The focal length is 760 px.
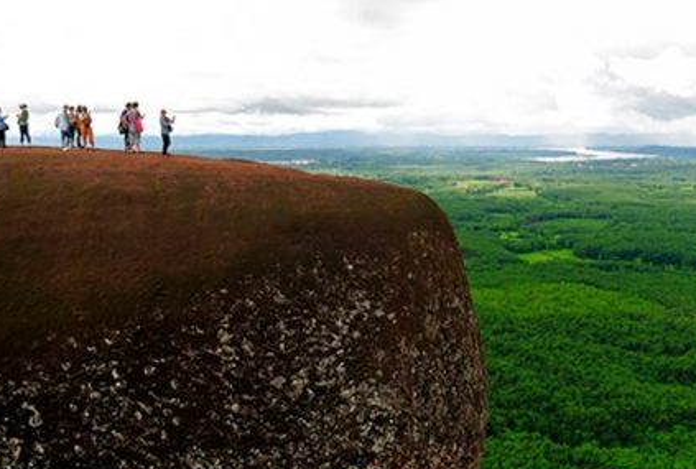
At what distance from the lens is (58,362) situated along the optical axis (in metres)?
12.5

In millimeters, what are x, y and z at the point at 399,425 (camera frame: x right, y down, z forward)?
(919, 3447, 13533)

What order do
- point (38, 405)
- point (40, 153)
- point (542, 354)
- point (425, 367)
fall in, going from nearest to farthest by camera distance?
point (38, 405) → point (425, 367) → point (40, 153) → point (542, 354)

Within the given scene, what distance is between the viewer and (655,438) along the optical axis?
56543 millimetres

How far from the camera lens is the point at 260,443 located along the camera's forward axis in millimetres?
12482

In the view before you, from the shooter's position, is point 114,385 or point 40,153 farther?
point 40,153

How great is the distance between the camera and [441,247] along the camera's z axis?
16.5 metres

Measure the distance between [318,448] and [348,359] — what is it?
1.65m

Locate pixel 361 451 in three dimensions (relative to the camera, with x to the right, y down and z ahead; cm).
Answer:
(23, 377, 1297)

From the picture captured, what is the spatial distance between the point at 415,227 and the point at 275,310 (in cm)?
404

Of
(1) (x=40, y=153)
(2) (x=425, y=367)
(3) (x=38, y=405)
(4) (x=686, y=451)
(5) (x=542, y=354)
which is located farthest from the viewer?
(5) (x=542, y=354)

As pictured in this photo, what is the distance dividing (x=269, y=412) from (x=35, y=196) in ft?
21.7

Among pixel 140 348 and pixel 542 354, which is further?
pixel 542 354

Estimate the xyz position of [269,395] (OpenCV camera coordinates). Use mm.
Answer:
(-1340, 2737, 12750)

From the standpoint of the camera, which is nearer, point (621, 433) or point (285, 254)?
point (285, 254)

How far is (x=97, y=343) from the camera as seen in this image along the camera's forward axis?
12.7 metres

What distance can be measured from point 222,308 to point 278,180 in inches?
153

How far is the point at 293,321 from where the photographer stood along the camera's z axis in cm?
1340

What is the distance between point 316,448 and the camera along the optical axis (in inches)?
498

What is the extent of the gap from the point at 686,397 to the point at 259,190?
203ft

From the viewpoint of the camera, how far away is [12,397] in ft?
39.9

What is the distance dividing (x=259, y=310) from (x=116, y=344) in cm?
247

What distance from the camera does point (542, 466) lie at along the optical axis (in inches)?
1873
